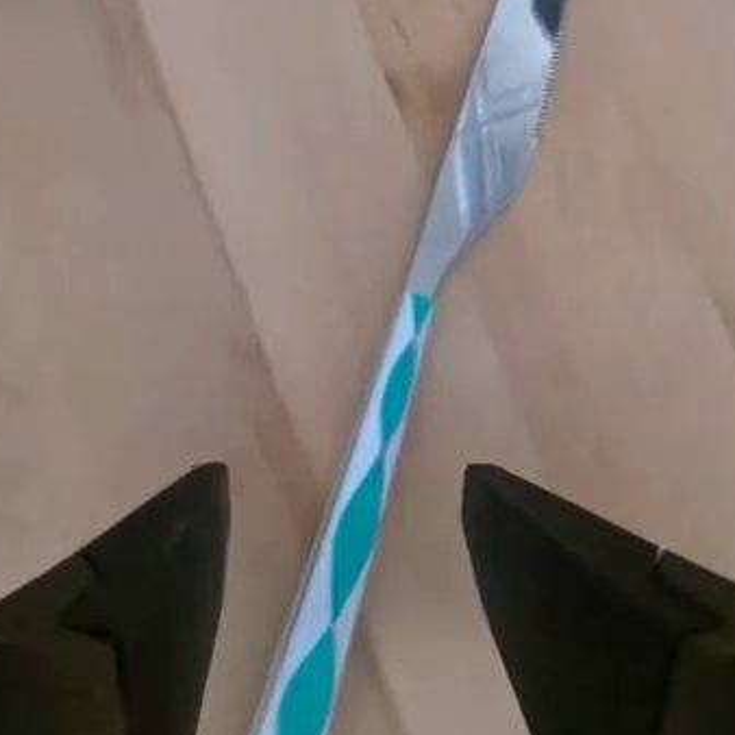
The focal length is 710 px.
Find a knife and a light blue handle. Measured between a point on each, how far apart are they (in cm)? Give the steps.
Knife: at (494, 135), depth ≈ 16.1 cm
Light blue handle: at (307, 673), depth ≈ 14.9 cm
Gap in the image plane ≈ 12.6 cm
Depth gap = 16.1 - 14.9 = 1.2 cm
Straight-line distance = √(gap in the image plane² + depth gap²) = √(12.6² + 1.2²) = 12.7 cm
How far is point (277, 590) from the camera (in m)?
0.156
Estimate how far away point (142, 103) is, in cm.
16.7
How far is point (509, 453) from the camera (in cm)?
15.7
